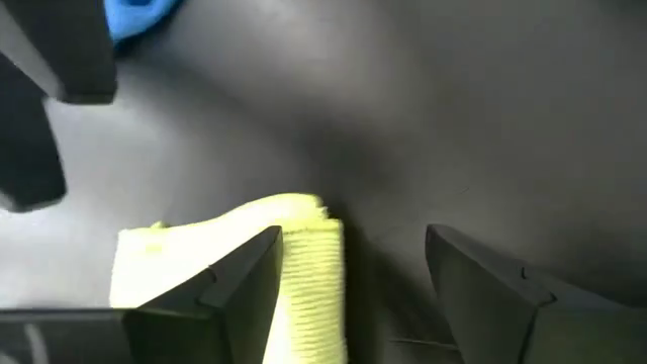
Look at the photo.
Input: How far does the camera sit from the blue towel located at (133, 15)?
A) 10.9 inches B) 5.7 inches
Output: A)
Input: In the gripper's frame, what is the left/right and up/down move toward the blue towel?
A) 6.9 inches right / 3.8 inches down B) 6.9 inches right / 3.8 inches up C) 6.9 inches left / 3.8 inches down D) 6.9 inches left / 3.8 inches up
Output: D)
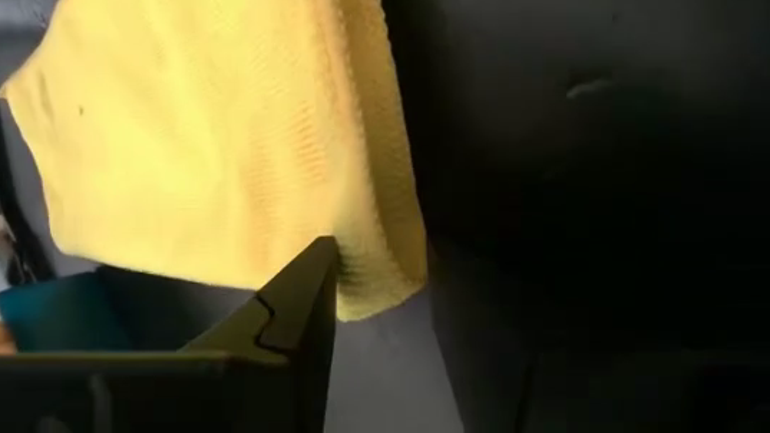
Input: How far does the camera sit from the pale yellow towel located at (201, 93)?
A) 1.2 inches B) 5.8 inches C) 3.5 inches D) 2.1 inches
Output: B)
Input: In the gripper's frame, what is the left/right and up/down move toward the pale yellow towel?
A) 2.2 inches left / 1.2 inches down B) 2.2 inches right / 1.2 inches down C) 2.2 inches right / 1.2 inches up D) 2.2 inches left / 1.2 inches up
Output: D)
